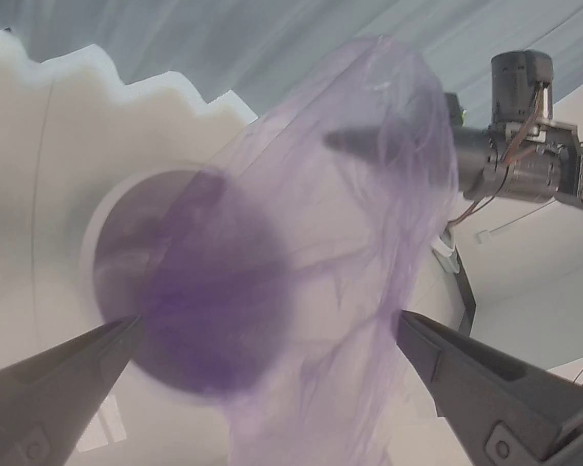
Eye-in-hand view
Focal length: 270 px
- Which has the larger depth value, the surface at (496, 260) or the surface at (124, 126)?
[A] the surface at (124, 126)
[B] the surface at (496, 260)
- B
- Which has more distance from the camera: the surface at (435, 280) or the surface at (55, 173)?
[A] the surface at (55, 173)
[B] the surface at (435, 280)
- B
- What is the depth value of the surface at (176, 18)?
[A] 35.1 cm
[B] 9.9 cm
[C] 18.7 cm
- A
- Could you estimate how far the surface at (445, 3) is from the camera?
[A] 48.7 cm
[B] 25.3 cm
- A
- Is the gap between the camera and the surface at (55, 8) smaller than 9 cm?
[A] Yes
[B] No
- B
